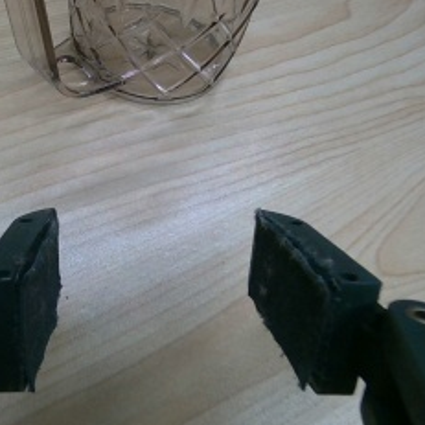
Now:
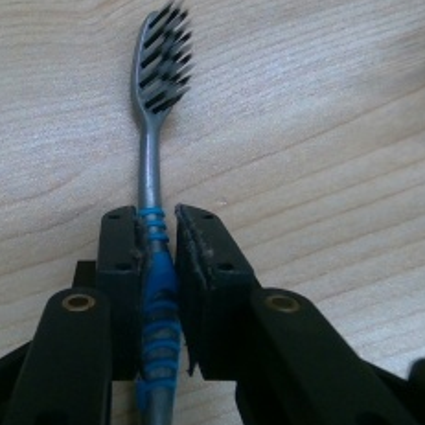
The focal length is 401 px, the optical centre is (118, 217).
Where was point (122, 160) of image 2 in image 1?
out of view
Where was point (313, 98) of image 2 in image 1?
out of view
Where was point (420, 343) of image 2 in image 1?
hidden
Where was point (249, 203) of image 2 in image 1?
out of view
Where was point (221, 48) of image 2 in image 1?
out of view
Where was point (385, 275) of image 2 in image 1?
out of view
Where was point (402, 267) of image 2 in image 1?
[6, 198]
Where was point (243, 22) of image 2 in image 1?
out of view
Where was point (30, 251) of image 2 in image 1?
out of view
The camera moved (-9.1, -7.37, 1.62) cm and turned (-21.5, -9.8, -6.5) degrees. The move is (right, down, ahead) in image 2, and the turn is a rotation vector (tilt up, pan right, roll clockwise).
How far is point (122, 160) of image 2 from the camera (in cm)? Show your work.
In image 1: out of view, so can't triangulate
Depth by eye ≈ 11.6 cm
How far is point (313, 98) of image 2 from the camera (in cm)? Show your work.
In image 1: out of view, so can't triangulate
Depth by eye ≈ 11.8 cm
